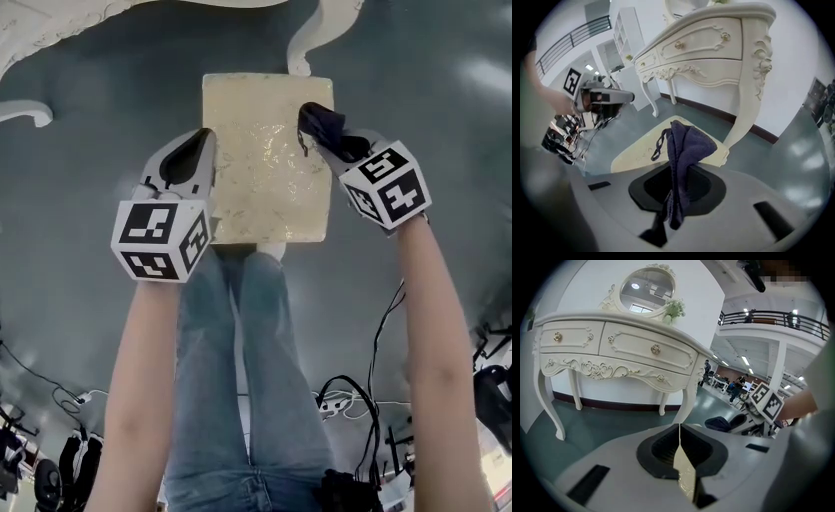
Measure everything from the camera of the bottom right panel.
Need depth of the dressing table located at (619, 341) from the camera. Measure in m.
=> 0.190 m or so.
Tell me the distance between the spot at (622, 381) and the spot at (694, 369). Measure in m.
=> ~0.664 m
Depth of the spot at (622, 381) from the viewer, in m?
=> The spot at (622, 381) sits about 0.621 m away.
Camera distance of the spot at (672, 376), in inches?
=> 12.1 in.
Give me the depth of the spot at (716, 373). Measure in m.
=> Its depth is about 5.790 m.
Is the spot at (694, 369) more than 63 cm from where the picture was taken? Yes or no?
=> no
